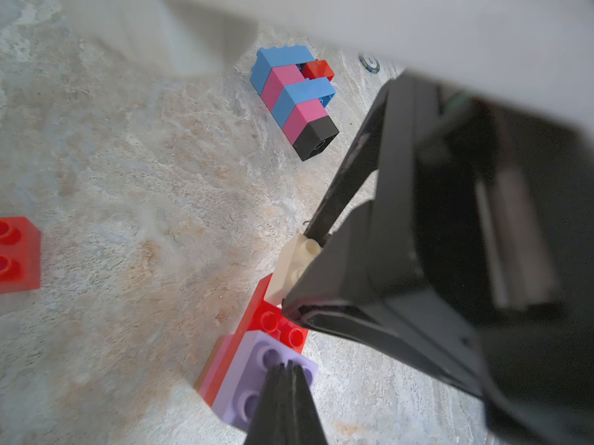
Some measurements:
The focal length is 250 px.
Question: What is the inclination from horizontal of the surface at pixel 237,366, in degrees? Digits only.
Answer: 89

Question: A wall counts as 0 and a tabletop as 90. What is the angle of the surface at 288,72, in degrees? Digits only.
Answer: 87

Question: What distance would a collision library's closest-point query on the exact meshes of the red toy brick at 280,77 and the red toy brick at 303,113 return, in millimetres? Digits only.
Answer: 18

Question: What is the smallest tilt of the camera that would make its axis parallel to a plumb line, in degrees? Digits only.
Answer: 37

